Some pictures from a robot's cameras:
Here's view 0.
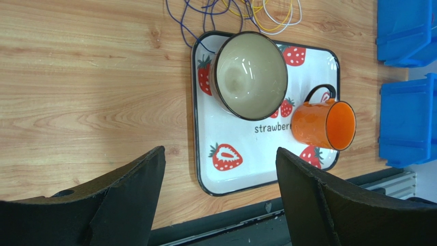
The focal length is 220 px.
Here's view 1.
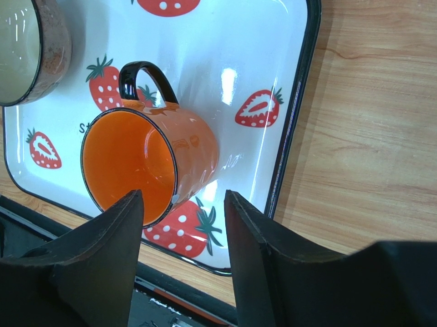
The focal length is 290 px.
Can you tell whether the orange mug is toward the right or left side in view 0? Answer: Right
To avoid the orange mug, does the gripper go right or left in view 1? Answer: Right
